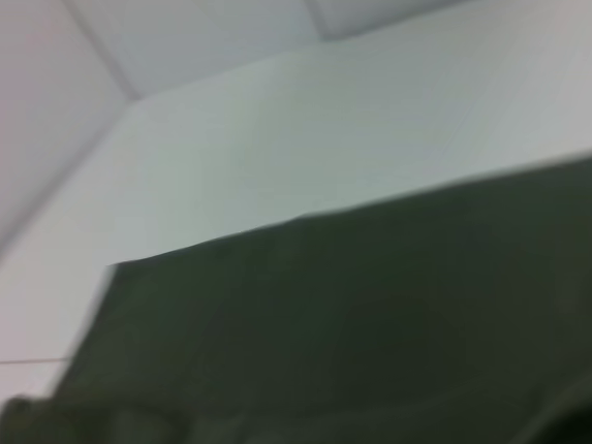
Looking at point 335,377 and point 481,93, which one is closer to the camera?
point 335,377

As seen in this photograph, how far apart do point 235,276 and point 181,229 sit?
0.441ft

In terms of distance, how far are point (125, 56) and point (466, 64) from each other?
23.17 inches

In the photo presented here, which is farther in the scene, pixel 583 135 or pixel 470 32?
pixel 470 32

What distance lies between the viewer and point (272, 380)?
0.45 metres

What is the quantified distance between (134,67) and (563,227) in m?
0.80

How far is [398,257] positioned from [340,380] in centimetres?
11.8

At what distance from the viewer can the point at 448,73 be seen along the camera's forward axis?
70.0 cm

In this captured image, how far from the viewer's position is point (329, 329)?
1.527 feet

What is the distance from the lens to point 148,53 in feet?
3.35

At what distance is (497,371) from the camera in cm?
37.7

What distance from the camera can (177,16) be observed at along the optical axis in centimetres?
96.0

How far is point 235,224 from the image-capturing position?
64.0 centimetres

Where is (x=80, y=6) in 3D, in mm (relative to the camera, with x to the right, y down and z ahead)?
(-338, -337, 986)

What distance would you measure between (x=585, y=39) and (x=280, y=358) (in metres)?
0.45

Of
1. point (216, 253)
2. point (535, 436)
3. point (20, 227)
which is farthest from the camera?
point (20, 227)

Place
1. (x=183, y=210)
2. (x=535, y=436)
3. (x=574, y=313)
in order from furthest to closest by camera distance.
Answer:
(x=183, y=210)
(x=574, y=313)
(x=535, y=436)

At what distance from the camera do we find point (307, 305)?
1.631 feet

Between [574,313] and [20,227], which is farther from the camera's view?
[20,227]

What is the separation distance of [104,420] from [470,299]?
288 millimetres

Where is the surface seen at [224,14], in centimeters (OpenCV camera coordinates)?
(-10.7, -31.0, 94.0)

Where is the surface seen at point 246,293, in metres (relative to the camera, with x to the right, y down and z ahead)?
(-0.043, 0.062, 0.542)

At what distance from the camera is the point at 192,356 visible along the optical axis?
1.671ft
